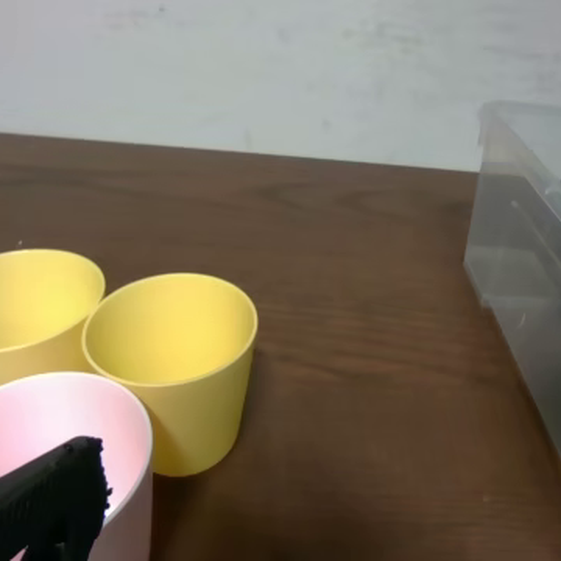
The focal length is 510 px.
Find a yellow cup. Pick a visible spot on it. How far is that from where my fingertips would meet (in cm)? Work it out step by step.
Where the fingertips would meet: pixel (332, 460), depth ≈ 9.5 cm
Yellow cup: pixel (172, 328), depth ≈ 27.4 cm
Forward = object depth − fingertip depth = 27.4 − 9.5 = 17.9 cm
Right of the fingertips ≈ -8.9 cm
Down from the fingertips ≈ -0.9 cm
Total distance = √(forward² + right² + down²) = √(17.9² + (-8.9)² + (-0.9)²) = 20.0 cm
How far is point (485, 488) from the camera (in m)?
0.277
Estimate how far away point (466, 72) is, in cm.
55.4
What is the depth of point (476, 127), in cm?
59.0
